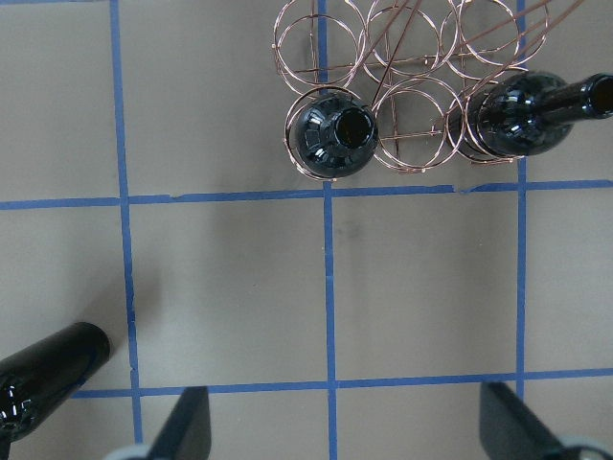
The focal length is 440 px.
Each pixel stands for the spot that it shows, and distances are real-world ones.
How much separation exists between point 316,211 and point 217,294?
0.517ft

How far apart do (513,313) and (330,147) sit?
352mm

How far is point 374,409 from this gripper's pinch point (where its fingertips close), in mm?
436

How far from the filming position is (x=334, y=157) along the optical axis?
358mm

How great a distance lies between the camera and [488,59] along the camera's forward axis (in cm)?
52.4

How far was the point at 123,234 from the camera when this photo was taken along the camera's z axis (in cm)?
53.2

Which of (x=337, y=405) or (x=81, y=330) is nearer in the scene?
(x=81, y=330)

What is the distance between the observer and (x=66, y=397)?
44.4 cm

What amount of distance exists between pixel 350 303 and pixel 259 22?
351 mm

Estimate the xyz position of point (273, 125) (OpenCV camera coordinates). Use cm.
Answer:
(-4.6, -12.1, 52.5)

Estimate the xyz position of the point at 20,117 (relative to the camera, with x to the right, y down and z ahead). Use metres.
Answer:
(-0.343, -0.129, 0.518)

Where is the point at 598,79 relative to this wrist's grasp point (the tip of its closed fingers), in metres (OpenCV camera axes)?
(0.170, -0.154, 0.118)

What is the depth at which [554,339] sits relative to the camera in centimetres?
55.3

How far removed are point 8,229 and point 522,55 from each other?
648 mm

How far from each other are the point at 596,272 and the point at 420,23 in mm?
373

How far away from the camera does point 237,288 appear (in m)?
0.54

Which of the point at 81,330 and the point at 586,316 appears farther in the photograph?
the point at 586,316

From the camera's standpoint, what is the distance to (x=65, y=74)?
0.52m

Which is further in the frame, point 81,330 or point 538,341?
point 538,341

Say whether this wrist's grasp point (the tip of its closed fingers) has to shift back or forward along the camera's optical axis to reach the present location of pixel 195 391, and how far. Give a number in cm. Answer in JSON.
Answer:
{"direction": "back", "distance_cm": 2.0}

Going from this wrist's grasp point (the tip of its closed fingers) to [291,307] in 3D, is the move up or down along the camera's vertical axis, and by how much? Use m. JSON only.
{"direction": "down", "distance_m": 0.038}

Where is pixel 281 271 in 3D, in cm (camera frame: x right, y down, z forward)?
(-3.8, 5.4, 53.9)

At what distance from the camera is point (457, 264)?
543 mm

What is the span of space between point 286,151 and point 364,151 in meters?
0.18

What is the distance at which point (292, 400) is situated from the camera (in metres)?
0.55
